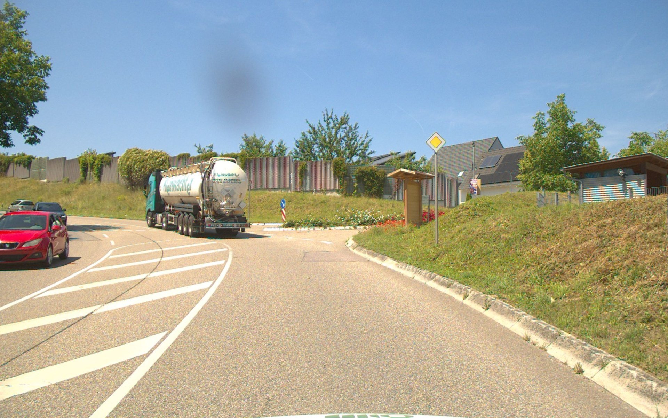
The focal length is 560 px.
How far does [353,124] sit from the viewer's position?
59.9 metres

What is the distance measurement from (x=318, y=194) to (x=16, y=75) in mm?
25454

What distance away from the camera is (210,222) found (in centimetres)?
2704

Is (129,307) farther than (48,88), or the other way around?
(48,88)

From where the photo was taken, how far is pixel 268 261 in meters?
15.8

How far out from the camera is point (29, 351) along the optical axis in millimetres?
5994

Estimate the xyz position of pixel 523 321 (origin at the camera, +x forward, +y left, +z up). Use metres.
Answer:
(6.95, -2.28, -1.36)

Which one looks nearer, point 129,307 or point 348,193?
point 129,307

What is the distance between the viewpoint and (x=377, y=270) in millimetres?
13327

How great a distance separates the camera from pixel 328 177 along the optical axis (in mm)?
52496

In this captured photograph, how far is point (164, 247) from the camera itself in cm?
2231

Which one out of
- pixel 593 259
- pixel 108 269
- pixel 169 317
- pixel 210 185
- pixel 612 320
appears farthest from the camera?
pixel 210 185

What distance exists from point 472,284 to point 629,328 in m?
4.05

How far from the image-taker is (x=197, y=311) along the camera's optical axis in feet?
26.9

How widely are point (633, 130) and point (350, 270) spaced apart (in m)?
20.0

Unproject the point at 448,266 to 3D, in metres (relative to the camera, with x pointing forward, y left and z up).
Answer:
(11.86, -2.29, -1.23)

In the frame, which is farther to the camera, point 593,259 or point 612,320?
point 593,259

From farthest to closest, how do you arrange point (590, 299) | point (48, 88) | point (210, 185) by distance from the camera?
point (48, 88), point (210, 185), point (590, 299)

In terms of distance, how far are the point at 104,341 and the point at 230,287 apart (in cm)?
437

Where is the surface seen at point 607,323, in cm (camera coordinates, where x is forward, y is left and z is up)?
(605, -289, -121)

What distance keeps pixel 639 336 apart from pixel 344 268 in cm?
900

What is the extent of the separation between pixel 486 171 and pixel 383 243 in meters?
54.6

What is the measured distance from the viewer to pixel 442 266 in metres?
11.9
